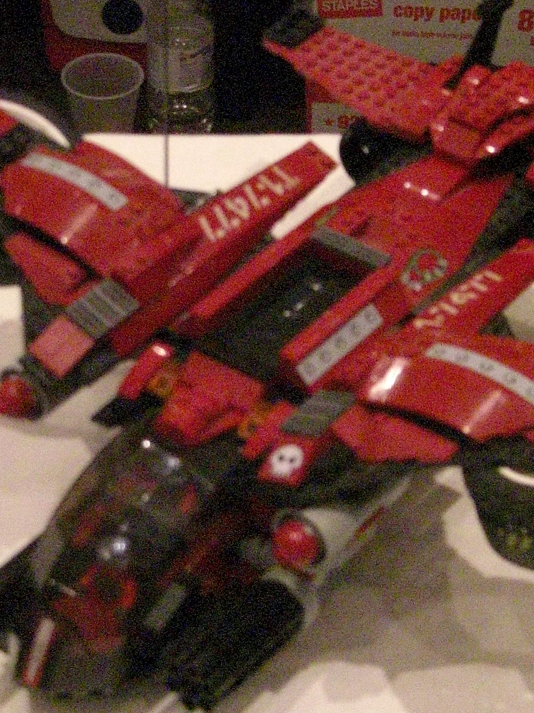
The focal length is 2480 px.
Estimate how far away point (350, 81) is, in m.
1.005
